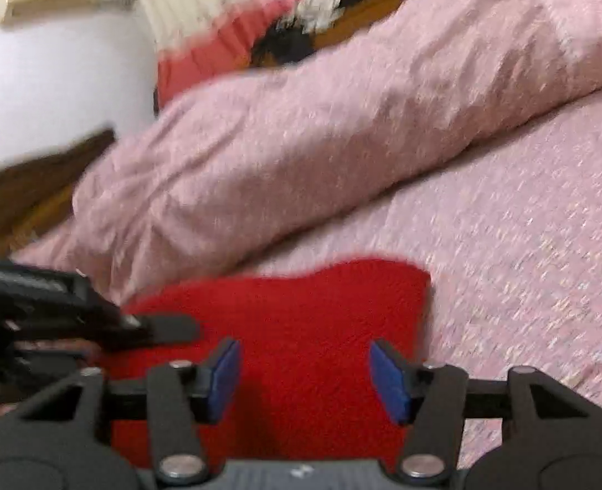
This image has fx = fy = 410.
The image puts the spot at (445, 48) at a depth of 47.5 cm.
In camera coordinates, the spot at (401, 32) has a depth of 53.0 cm.
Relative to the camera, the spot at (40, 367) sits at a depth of 16.3 cm.
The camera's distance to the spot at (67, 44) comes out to 195.8 cm.
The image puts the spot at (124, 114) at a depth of 228.1 cm.
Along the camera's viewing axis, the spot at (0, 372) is 15.6 cm out.
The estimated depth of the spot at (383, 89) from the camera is 48.5 cm.
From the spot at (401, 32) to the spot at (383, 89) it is 13.0 cm.
